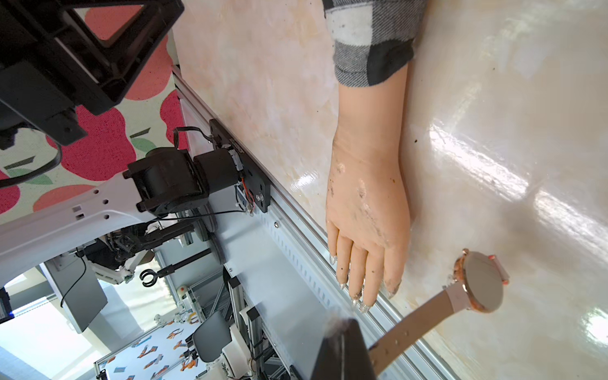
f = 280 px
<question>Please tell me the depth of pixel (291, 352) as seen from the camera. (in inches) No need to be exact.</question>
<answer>It's about 25 inches away.</answer>
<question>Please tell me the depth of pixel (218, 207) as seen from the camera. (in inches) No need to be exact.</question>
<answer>It's about 27 inches away.</answer>
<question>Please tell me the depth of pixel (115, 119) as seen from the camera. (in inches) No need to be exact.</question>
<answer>It's about 26 inches away.</answer>
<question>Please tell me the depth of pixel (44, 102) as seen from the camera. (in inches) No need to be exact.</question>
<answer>It's about 6 inches away.</answer>
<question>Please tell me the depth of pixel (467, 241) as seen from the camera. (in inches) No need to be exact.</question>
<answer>It's about 7 inches away.</answer>
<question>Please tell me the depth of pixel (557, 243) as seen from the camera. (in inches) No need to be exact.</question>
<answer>It's about 5 inches away.</answer>
